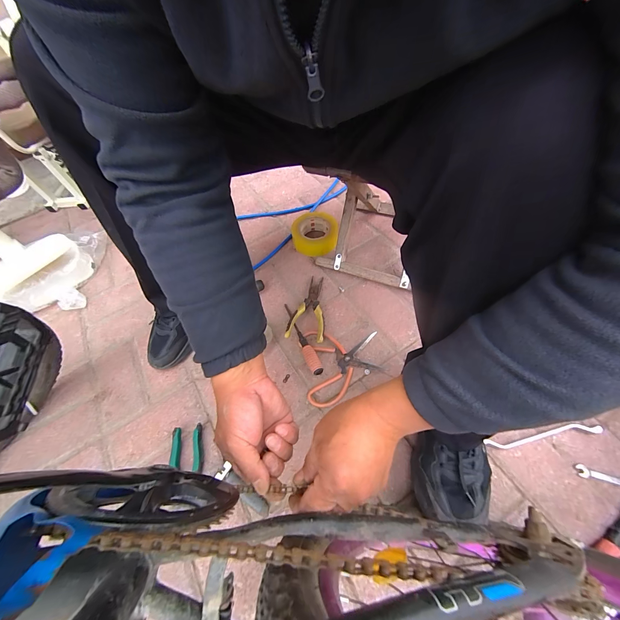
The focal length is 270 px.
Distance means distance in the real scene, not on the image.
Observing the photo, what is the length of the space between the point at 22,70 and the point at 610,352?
57.8cm

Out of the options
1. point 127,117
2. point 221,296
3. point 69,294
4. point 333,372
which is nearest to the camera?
point 127,117

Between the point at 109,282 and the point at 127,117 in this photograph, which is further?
the point at 109,282

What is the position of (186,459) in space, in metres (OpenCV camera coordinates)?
(-0.233, 0.282, 0.515)

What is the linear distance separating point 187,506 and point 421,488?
13.02 inches

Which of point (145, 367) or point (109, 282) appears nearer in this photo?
point (145, 367)

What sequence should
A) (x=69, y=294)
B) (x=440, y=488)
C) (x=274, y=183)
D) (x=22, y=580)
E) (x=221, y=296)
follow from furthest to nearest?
(x=274, y=183)
(x=69, y=294)
(x=440, y=488)
(x=221, y=296)
(x=22, y=580)

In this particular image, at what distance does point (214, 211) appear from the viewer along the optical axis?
1.001 feet

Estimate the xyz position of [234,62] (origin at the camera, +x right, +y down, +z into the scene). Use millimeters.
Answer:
(-53, -176, 194)

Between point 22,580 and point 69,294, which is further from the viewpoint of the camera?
point 69,294

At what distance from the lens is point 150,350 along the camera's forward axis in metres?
0.603

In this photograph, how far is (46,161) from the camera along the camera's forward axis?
0.867m

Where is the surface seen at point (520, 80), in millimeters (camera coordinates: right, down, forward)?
(116, -126, 150)

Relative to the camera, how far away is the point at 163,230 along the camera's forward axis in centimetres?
28.1

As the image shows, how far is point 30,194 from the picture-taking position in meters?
1.052

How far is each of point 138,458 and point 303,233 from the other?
640 mm

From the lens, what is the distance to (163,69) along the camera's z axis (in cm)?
21.0

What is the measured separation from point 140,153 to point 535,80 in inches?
11.22

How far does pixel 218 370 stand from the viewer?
12.13 inches

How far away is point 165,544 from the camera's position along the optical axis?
7.28 inches

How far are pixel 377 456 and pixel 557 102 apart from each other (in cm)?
28.0

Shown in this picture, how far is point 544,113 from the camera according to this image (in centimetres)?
14.8

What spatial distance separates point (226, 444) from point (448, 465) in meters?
0.321
